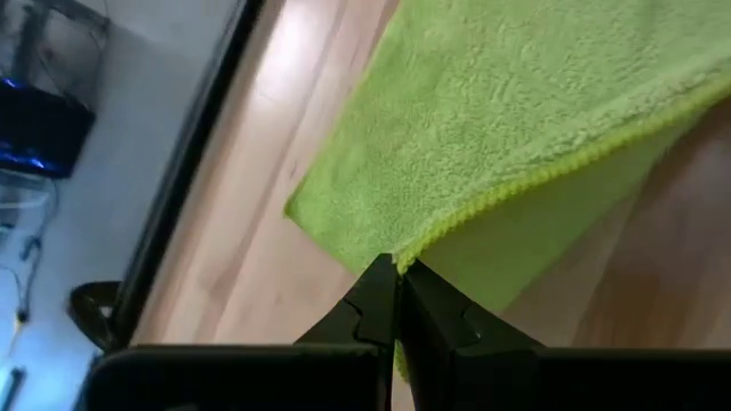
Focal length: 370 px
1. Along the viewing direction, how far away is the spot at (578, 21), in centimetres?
19.0 cm
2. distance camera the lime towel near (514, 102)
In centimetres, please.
19.7 cm
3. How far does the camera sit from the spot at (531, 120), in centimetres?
19.1 cm
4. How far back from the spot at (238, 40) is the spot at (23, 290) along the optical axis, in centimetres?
202.1 cm
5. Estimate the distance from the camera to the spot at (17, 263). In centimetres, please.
246.0 cm
